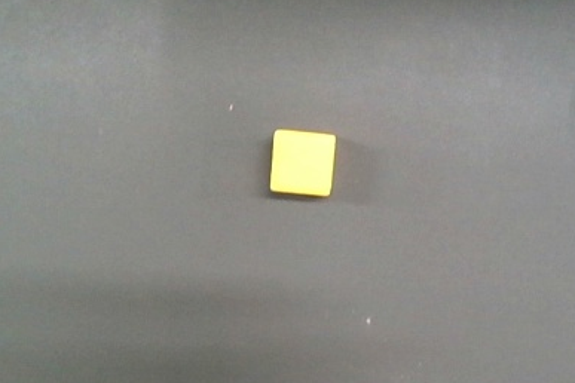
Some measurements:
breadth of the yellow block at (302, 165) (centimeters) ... 5.0
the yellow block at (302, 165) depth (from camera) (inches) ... 18.8
